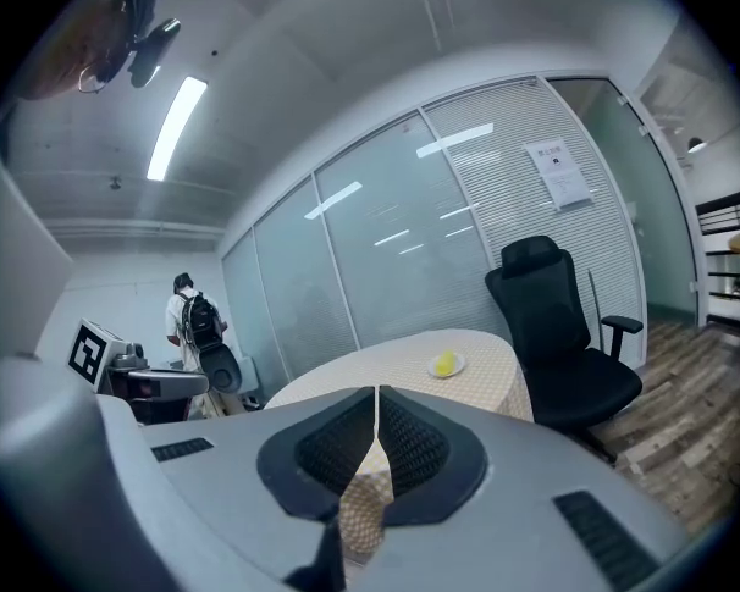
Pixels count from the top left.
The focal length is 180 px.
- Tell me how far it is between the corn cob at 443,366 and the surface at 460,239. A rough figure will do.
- 86 cm
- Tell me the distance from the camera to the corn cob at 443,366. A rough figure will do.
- 51 cm
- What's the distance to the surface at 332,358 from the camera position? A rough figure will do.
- 159 cm
